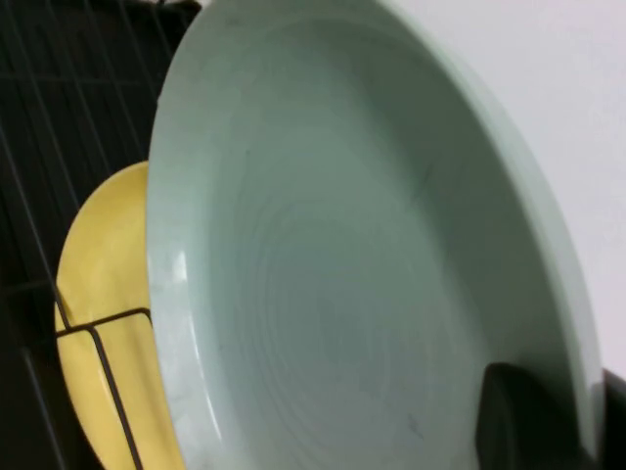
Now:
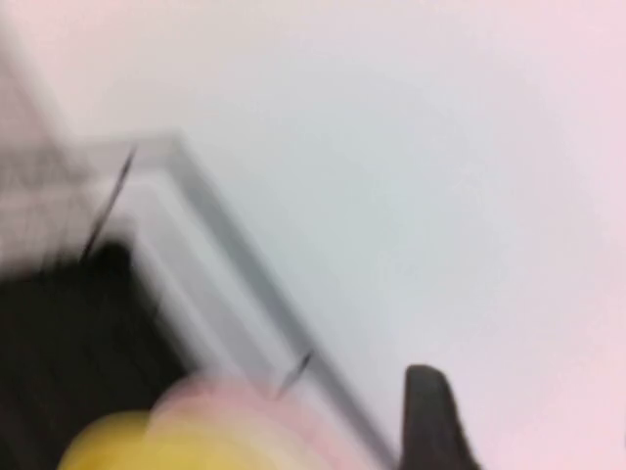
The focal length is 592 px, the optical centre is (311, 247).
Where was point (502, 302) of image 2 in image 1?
[569, 217]
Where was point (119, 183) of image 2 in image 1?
out of view
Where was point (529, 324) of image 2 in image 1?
[588, 247]
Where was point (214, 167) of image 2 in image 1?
out of view
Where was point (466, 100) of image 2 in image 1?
out of view
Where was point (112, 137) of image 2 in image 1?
out of view
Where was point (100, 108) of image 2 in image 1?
out of view
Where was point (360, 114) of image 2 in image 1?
out of view
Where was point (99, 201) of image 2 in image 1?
out of view
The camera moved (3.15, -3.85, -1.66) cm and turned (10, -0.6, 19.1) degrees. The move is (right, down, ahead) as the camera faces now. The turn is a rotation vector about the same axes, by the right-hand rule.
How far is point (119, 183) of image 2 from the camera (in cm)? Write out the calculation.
Match in image 1: out of view, so can't triangulate
Depth by eye ~ 53.2 cm
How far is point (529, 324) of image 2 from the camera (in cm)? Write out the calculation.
Match in image 1: (588, 247)
Lens distortion: small
Without the rotation = (588, 247) rotated by (-10, 0.6, -19.1) degrees = (598, 257)
Parallax in x = 598 - 529 = 69 px
Pixels from centre = 598 - 311 = 287 px
Depth = (focal length * move right - pixels from centre * move ahead) / parallax = (592 * 3.15 - 287 * (-1.66)) / 69 = (1864.8 - (-476.42)) / 69 = 2341.22 / 69 = 33.9 cm
